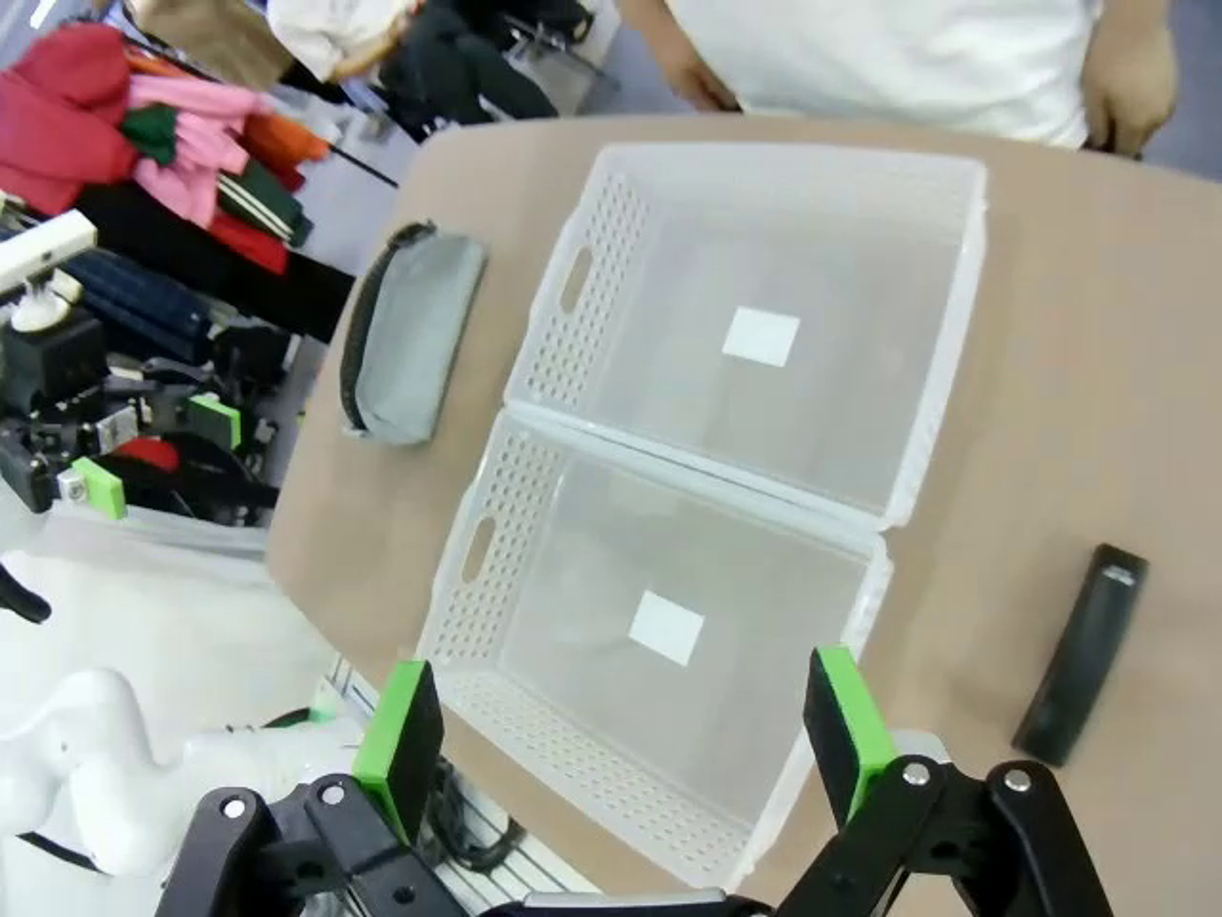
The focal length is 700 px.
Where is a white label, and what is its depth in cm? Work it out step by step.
Pixel: (663, 625)
Edges: (655, 651), (676, 604)
Span in the image = √((676 − 655)² + (651 − 604)²) = 51 px
Real span ≈ 3.6 cm
Depth = focal length × real span / span in the image = 700 × 3.6 / 51 = 49.4 cm
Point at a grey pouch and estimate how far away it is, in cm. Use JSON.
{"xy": [413, 300], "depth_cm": 64.0}
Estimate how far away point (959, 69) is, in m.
0.40
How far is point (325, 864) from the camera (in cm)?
8.9
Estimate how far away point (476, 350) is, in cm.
64.1
